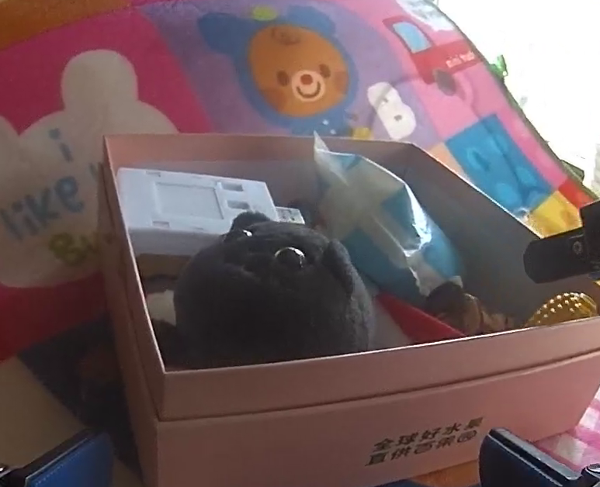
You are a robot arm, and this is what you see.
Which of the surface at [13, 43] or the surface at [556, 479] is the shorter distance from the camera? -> the surface at [556, 479]
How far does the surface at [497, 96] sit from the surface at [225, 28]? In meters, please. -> 0.304 m
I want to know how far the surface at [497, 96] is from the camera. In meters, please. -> 0.566 m
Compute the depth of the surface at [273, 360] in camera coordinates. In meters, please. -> 0.173 m
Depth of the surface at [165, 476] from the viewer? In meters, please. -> 0.159 m
